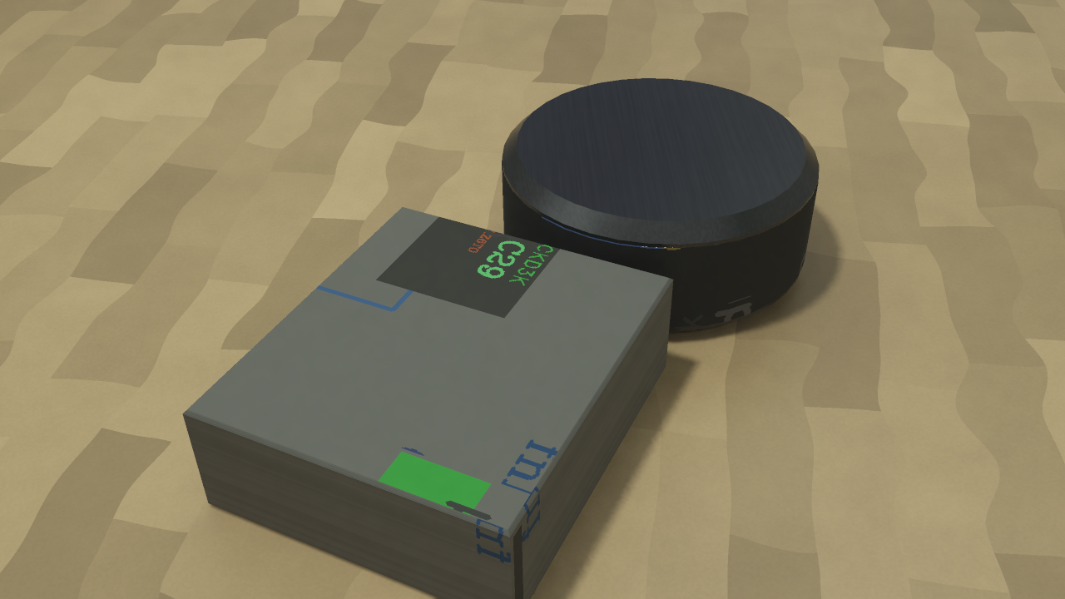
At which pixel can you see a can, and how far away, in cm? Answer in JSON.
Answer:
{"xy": [668, 190], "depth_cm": 26.8}

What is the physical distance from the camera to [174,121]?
0.373 m

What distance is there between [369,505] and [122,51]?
0.285 meters

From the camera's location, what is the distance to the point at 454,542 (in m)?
0.199

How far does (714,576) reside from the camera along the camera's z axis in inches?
8.55

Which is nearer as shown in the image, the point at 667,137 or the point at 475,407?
the point at 475,407

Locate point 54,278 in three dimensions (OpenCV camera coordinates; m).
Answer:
(-0.134, -0.006, 0.301)

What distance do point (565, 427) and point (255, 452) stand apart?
0.203 feet

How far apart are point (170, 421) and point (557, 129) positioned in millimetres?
126

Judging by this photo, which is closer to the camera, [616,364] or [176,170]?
[616,364]

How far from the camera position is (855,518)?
0.229m

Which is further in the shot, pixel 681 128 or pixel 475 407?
pixel 681 128

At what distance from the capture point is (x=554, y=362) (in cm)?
22.7

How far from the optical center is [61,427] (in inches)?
9.98

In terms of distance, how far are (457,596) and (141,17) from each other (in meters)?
0.329

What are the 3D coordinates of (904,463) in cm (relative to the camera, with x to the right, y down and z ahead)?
(8.4, 3.7, 24.1)

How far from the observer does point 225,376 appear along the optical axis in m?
0.224

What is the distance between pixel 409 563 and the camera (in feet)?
0.690
